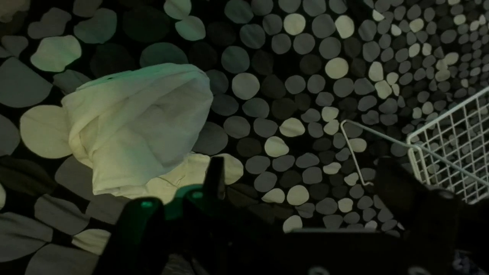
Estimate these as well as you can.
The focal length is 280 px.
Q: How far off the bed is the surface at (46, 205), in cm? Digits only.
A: 2.2
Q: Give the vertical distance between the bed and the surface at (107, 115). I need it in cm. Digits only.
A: 10.5
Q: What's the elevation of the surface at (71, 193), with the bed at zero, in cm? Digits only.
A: 2.1
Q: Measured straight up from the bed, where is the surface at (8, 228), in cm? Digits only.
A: 3.9
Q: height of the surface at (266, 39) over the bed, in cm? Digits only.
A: 0.0
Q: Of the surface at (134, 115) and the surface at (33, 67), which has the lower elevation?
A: surface at (33, 67)
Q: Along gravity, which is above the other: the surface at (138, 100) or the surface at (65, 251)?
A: surface at (138, 100)
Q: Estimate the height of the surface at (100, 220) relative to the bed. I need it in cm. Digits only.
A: 1.9
